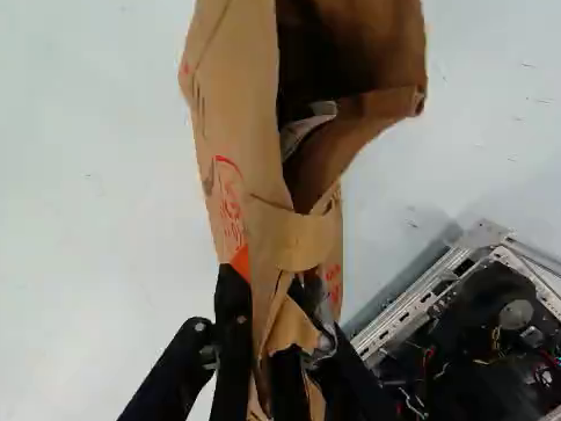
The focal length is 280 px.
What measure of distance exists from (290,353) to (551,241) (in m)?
0.710

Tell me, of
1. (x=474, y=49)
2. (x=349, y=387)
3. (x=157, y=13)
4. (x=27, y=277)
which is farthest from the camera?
(x=27, y=277)

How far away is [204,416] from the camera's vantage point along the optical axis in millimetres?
667

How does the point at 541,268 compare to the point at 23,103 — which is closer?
the point at 23,103

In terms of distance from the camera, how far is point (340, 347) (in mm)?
117

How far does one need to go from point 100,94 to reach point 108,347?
52.1cm

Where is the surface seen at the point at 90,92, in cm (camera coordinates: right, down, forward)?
(-30.5, -19.1, 42.1)

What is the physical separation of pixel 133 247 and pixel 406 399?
562 mm

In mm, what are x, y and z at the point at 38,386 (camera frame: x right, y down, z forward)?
(-570, 417, 598)

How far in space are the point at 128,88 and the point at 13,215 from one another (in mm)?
326

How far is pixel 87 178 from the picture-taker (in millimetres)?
462

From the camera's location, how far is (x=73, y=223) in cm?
48.5

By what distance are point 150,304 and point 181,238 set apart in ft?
0.552

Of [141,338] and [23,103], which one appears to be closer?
[23,103]

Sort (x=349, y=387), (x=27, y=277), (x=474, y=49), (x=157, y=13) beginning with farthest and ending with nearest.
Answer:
(x=27, y=277), (x=474, y=49), (x=157, y=13), (x=349, y=387)

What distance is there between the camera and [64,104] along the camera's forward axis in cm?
42.2

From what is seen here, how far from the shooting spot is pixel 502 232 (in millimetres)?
455

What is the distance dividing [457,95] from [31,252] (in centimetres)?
81.9

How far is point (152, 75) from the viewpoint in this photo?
42.3cm

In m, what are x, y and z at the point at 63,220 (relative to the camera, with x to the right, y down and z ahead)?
(-0.404, 0.020, 0.482)

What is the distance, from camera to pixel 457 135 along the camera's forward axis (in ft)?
1.645

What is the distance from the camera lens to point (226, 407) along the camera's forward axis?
3.58 inches
